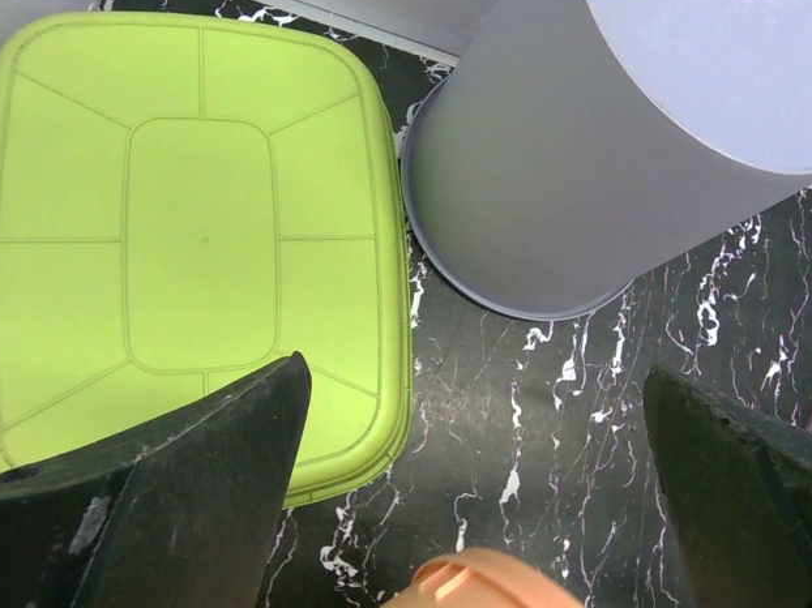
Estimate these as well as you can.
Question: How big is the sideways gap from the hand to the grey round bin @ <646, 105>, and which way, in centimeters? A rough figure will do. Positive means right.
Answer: 7

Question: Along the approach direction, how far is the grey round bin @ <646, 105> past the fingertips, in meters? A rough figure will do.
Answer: 0.13

